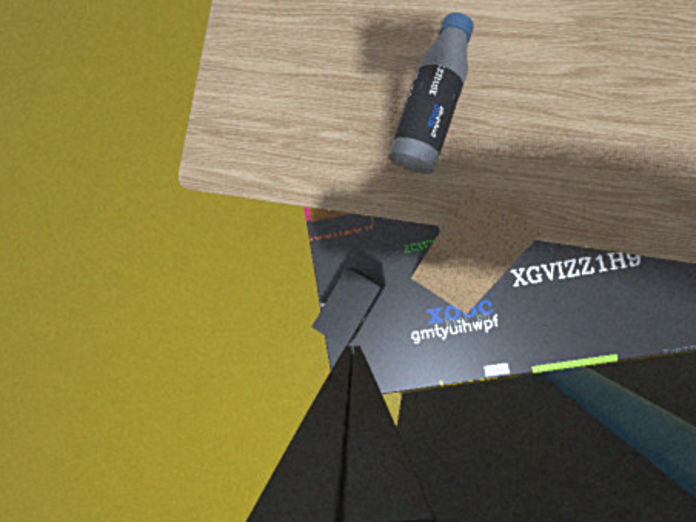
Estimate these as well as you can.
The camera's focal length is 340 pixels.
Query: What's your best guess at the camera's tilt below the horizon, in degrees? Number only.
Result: 78
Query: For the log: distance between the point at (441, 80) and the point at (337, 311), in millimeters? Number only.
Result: 228
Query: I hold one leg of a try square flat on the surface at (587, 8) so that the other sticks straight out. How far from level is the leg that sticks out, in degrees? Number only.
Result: 90
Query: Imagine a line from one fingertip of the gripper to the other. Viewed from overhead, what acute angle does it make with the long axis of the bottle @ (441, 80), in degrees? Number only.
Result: 69
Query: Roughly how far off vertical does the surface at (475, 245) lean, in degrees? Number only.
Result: 46
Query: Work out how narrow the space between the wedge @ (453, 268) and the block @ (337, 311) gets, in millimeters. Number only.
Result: 27
